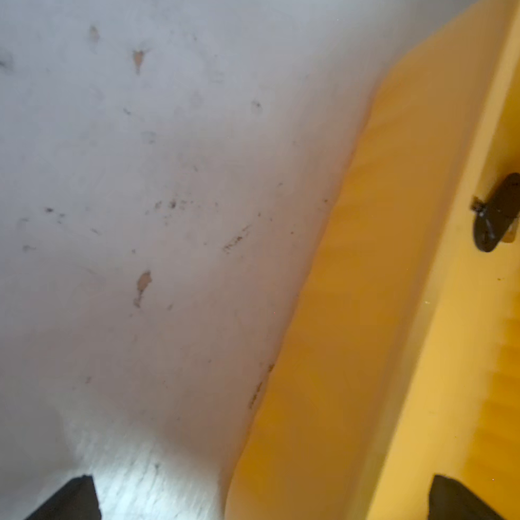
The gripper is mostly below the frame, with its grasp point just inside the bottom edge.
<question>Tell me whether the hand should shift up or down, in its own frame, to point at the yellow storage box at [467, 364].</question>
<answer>Down.</answer>
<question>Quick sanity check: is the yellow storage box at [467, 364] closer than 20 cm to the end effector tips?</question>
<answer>Yes.</answer>
